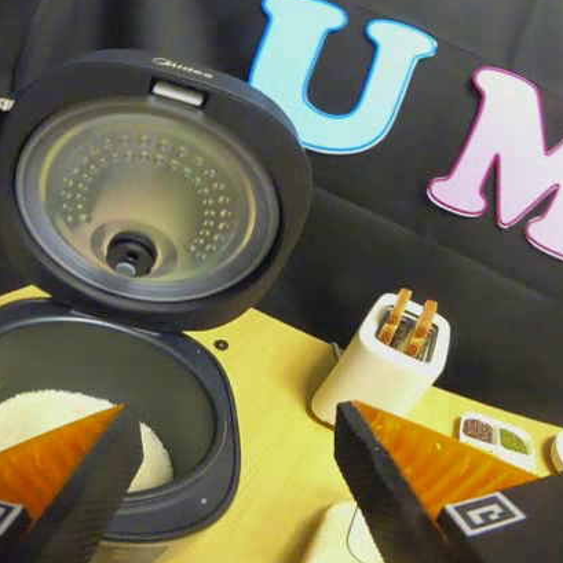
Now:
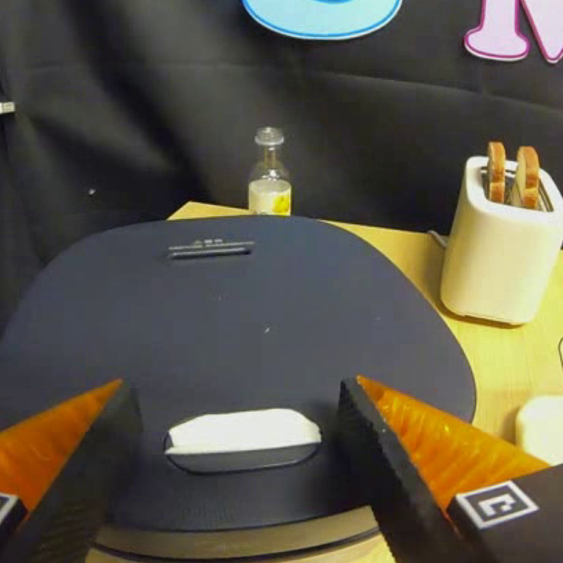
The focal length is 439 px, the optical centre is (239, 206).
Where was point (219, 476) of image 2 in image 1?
hidden
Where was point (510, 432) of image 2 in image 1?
[302, 530]
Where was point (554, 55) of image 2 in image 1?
[506, 221]
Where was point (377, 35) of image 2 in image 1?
[351, 157]
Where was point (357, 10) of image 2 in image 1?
[342, 129]
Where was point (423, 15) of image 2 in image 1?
[400, 152]
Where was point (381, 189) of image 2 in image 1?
[306, 292]
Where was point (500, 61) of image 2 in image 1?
[453, 213]
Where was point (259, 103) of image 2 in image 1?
hidden
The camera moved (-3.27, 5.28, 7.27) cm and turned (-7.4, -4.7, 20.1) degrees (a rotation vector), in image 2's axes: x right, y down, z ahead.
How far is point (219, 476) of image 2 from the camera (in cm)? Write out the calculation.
Same point in image 1: hidden, so can't triangulate
Depth ≈ 12.4 cm
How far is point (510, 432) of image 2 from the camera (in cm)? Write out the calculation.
Same point in image 1: (302, 530)
Lens distortion: too large to triangulate
Depth ≈ 29.0 cm
